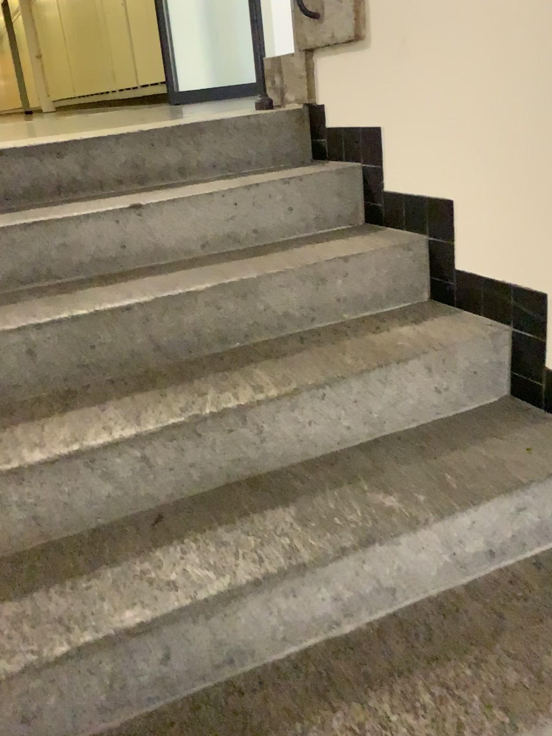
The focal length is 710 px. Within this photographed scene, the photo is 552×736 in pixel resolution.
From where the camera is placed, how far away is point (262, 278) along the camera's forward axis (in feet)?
5.37

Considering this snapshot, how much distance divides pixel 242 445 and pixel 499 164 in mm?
784

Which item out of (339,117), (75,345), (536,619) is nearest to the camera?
(536,619)

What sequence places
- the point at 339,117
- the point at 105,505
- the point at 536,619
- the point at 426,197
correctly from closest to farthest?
the point at 536,619, the point at 105,505, the point at 426,197, the point at 339,117

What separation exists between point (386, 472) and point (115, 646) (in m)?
0.60

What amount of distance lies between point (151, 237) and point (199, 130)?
458mm

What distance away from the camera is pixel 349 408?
1451 mm

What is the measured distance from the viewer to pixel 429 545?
125 cm

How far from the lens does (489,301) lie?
1.62 meters

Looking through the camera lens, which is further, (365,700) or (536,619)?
(536,619)

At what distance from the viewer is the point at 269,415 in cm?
139

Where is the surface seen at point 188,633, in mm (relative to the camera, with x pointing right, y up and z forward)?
(-134, -407, 1095)

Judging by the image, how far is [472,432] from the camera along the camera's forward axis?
1488 mm

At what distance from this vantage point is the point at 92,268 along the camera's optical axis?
5.72 feet

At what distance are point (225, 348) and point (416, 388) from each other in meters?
0.43

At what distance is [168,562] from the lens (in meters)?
1.17

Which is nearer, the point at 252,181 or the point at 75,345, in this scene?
the point at 75,345

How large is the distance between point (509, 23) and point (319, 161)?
32.6 inches

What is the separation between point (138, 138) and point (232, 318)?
29.2 inches

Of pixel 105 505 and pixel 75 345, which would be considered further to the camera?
pixel 75 345

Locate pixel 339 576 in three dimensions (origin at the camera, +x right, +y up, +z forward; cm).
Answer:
(10, -34, 118)

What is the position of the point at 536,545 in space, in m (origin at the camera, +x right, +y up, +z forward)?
(0.49, -0.34, 1.36)

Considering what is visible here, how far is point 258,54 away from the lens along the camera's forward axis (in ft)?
7.47
